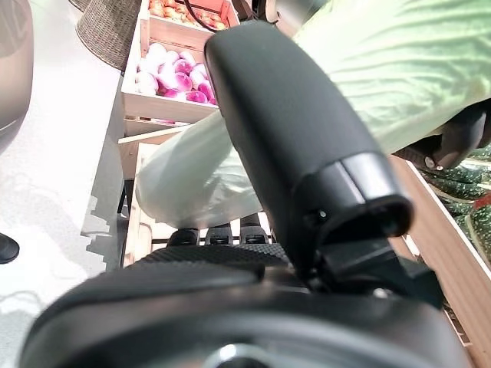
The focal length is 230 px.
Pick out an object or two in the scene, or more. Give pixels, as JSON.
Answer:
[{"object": "leaves", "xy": [398, 69]}]

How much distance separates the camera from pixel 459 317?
226 mm
